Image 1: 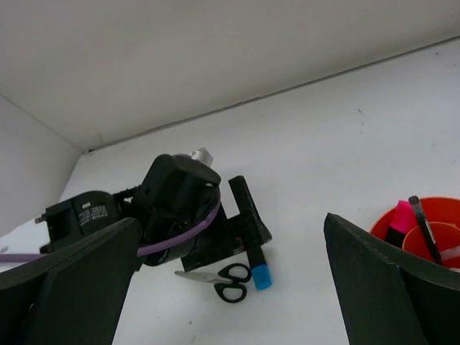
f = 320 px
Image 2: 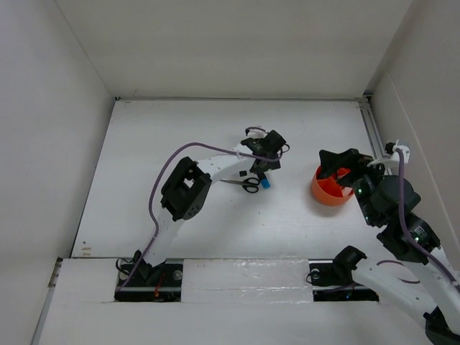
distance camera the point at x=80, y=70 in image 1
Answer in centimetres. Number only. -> 78.4
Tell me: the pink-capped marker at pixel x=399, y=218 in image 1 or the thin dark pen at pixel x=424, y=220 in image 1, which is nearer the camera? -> thin dark pen
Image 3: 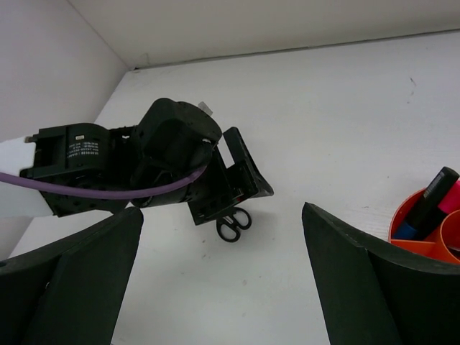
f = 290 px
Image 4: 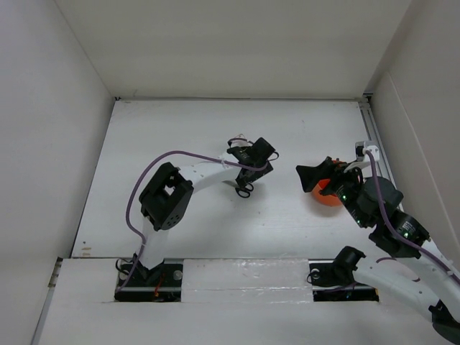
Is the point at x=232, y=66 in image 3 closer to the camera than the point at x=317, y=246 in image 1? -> Nope.
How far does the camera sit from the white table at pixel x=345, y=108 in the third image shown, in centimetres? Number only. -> 53.7
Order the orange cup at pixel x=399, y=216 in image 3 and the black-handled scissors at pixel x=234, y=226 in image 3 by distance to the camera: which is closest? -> orange cup
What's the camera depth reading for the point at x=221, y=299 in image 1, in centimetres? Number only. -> 51.5
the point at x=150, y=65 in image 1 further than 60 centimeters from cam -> Yep.
